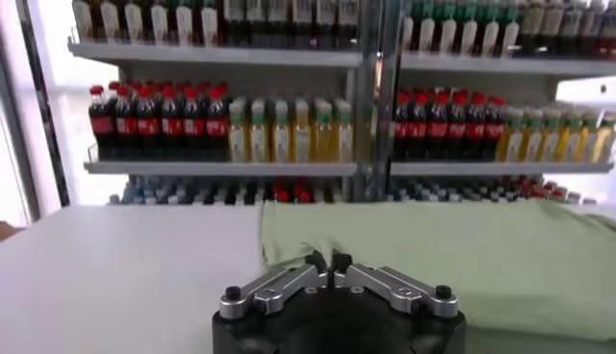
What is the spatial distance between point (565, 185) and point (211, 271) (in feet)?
6.461

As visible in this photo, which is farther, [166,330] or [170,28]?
[170,28]

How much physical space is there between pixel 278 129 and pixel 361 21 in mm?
439

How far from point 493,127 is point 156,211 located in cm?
112.1

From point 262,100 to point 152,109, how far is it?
0.357 metres

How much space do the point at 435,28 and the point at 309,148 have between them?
0.587 metres

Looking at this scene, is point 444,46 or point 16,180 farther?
point 16,180

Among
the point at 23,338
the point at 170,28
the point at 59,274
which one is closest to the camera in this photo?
the point at 23,338

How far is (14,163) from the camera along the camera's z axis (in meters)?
1.631

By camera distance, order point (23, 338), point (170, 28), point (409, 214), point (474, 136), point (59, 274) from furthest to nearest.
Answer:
point (474, 136)
point (170, 28)
point (409, 214)
point (59, 274)
point (23, 338)

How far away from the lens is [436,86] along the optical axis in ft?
4.567

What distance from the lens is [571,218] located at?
53.3cm

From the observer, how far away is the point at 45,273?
1.174ft

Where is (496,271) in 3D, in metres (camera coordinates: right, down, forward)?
(0.227, 0.112, 0.384)

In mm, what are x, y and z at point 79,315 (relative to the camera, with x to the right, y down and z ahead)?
(-223, 130, 301)

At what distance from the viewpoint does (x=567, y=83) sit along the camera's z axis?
1.467m

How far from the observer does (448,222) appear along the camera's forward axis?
50.0cm

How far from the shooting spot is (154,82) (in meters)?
1.243

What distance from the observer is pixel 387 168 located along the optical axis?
100.7cm

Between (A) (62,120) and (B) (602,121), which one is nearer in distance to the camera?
(B) (602,121)

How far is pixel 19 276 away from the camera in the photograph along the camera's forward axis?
13.77 inches

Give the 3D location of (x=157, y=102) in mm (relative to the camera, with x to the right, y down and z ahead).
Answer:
(-493, -248, 1009)

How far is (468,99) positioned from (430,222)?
0.884 meters
